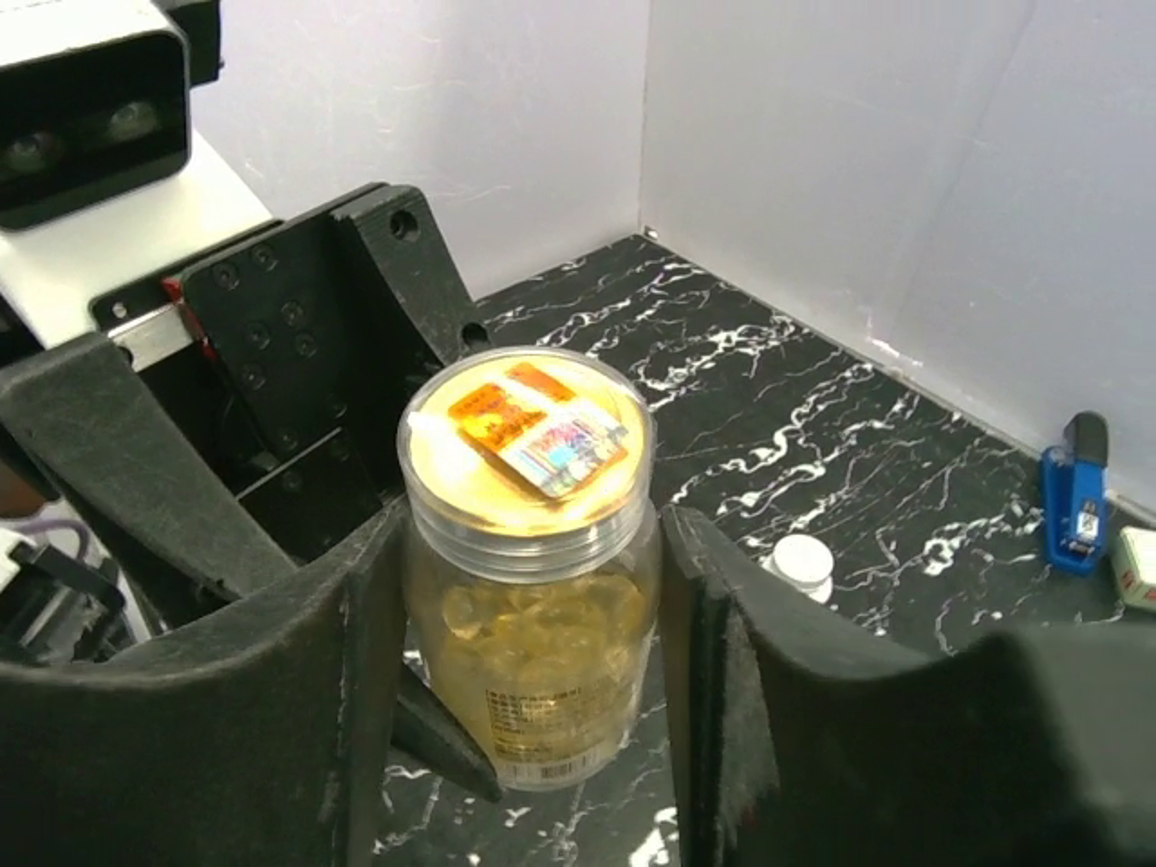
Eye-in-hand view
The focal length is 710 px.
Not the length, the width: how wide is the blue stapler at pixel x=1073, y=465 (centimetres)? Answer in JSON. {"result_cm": 4.9}
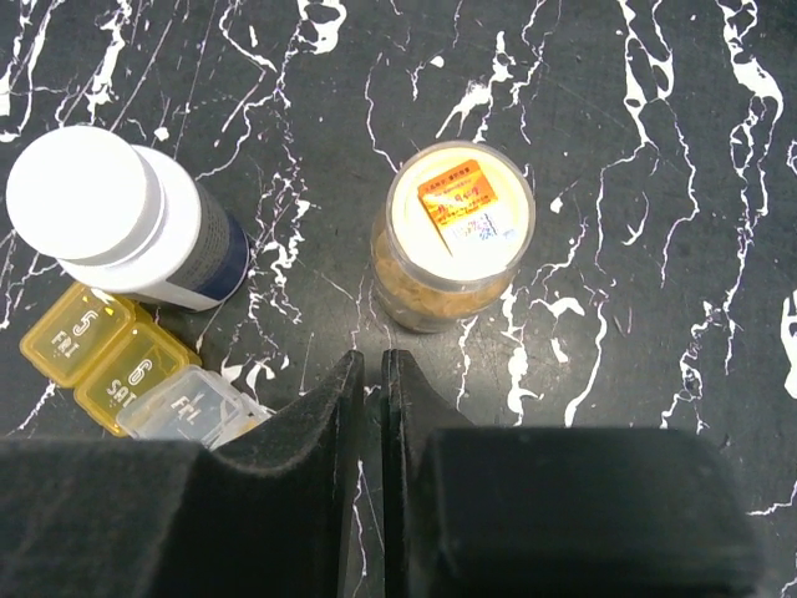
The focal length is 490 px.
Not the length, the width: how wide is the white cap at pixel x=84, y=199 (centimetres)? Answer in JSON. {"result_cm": 4.0}
